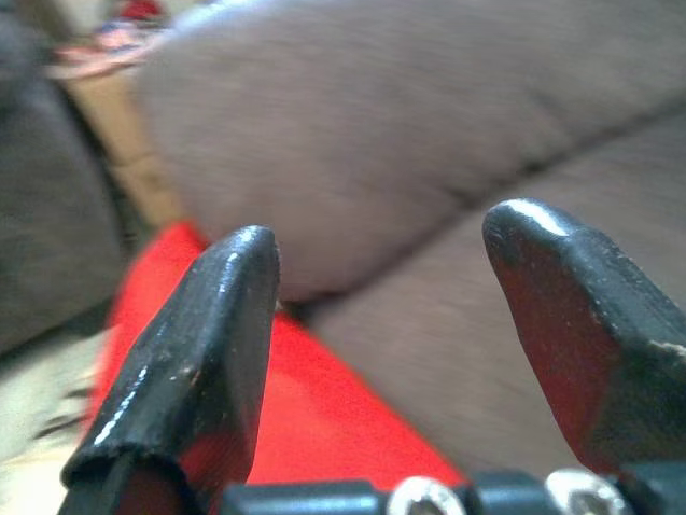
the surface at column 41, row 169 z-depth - 774 mm.
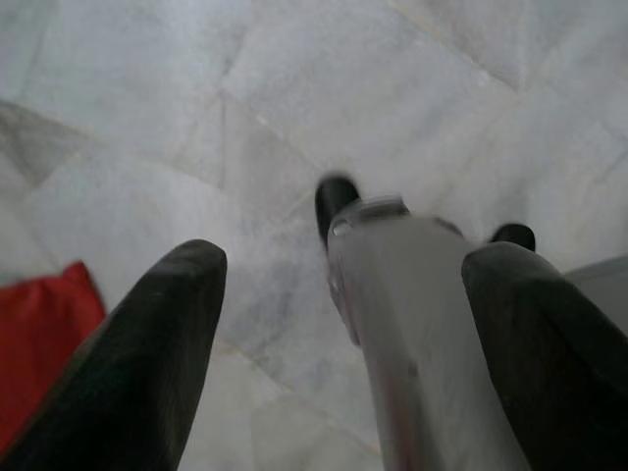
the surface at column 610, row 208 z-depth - 622 mm.
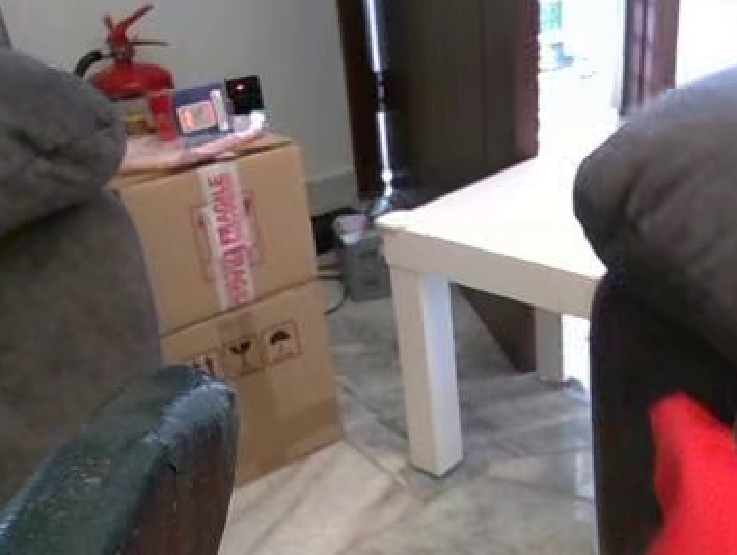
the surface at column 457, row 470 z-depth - 1090 mm.
